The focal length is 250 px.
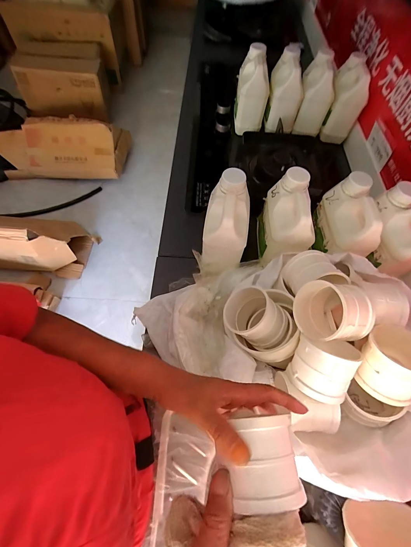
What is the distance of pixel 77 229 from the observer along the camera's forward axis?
1.54 metres

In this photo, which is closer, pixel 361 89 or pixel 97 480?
pixel 97 480

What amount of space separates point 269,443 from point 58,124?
2.01 m

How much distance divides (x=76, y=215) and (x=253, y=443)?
5.815 ft

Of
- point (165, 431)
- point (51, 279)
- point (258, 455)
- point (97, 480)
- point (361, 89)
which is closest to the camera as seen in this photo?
point (97, 480)

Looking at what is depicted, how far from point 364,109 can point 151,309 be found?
719 mm

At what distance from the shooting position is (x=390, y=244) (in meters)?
0.45

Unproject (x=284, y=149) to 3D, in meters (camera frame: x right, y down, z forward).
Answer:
(0.208, -0.328, 0.670)

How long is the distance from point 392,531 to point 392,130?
722mm

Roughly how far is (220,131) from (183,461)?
787 mm

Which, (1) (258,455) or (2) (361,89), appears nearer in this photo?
(1) (258,455)

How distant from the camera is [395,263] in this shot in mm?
446

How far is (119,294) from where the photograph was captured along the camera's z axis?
153.4 cm

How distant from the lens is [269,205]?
0.49 m

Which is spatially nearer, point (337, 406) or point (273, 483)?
point (273, 483)

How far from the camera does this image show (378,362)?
0.33 m

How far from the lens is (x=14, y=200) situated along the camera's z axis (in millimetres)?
1798

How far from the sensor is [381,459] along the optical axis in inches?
12.82

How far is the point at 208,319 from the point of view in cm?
45.5

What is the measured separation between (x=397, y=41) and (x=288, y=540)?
2.851 ft

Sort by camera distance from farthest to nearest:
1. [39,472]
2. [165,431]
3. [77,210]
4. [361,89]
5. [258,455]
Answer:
[77,210] → [361,89] → [165,431] → [258,455] → [39,472]

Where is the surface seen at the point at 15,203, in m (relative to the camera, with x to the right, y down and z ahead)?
(-1.348, -0.501, 1.804)

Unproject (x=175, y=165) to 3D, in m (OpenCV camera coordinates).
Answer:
(-0.077, -0.283, 0.661)
